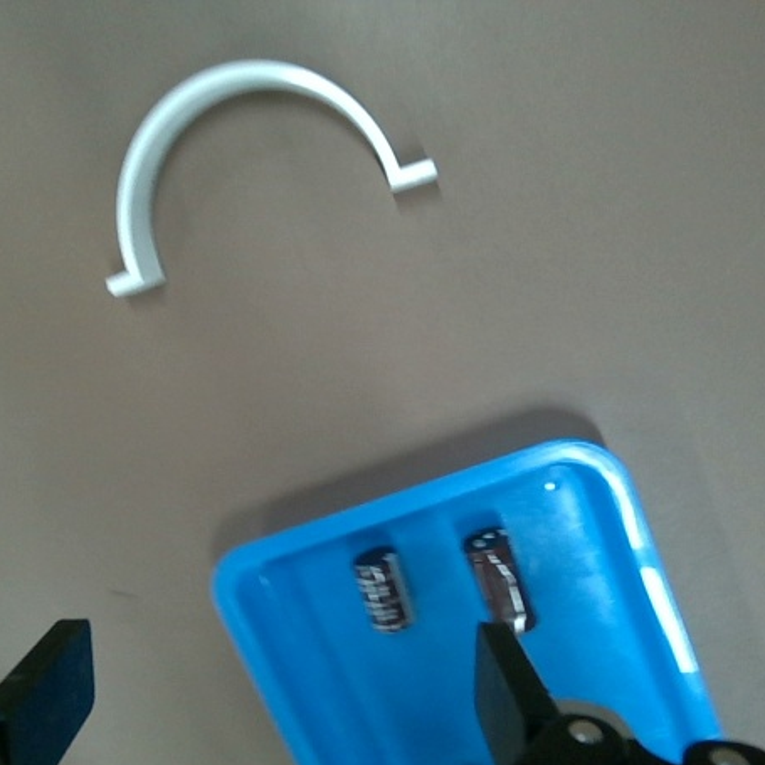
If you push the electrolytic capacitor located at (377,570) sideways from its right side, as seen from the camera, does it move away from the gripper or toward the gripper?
toward the gripper

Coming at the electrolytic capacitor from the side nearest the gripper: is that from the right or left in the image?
left

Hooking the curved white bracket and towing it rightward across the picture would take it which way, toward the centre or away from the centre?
toward the centre

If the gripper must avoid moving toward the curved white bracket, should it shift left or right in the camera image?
right

